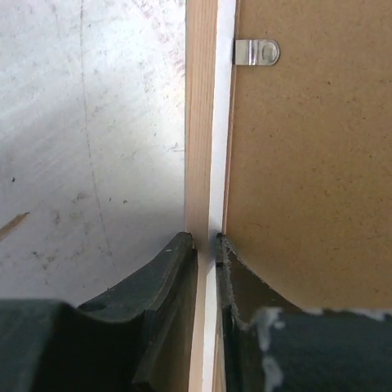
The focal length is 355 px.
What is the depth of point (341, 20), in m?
0.11
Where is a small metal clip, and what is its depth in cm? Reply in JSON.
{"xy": [255, 51], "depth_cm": 13.0}
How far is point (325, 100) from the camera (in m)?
0.12
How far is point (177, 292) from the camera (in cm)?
10.1
